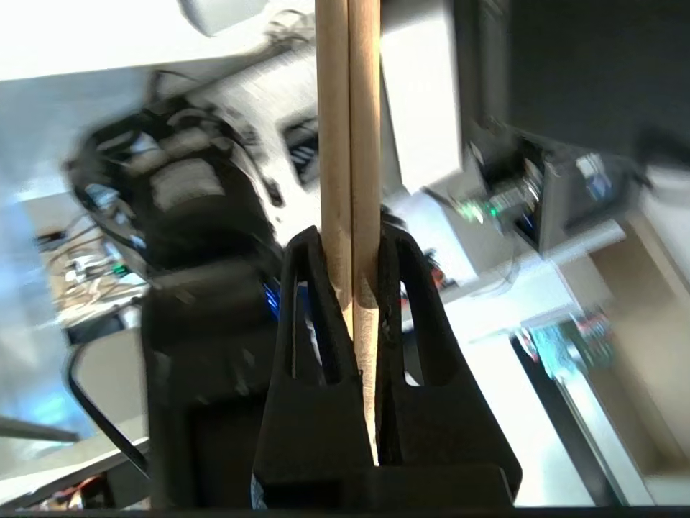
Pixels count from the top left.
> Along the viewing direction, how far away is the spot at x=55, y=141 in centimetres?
117.9
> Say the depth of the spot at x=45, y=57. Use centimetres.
96.0
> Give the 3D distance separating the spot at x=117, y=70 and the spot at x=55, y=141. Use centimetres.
27.9
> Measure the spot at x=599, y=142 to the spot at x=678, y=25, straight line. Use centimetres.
7.9
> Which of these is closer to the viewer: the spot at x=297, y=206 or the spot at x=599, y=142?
spot at x=599, y=142
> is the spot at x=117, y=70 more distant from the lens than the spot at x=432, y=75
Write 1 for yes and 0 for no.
1
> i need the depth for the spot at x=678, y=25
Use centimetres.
23.3
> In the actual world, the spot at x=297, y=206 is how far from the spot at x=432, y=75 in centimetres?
13.5
